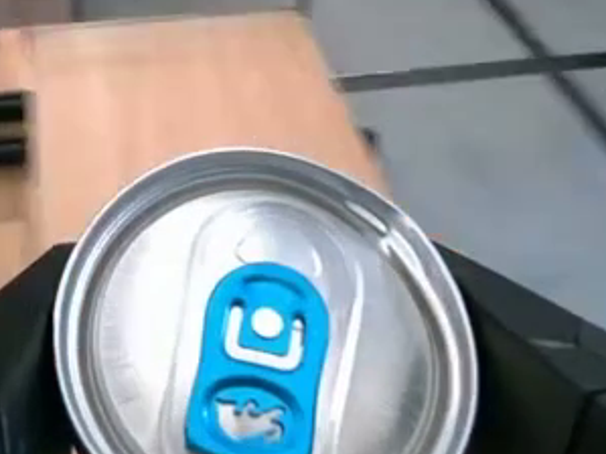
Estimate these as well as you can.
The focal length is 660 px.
(1) Estimate depth: point column 515, row 1. I need it in metres. Use a full sentence.
Solution: The camera is separated from point column 515, row 1 by 2.28 meters.
(2) Is point column 511, row 153 at a shallower depth than point column 47, row 307? Yes or no?
Solution: No
(3) How far into the scene is point column 351, row 416, counting from the camera? I need it in metres. Use a full sentence.
Solution: The range from the camera to point column 351, row 416 is 0.08 meters.
(4) how far away is point column 497, row 236 from the camera in this shot
I need it in metres. Use a full sentence.
Solution: The estimated depth of point column 497, row 236 from the camera is 1.64 meters.
(5) What's the depth of point column 375, row 76 in this frame? I need it in metres. Use a full sentence.
Solution: Point column 375, row 76 sits 1.93 meters from the camera.
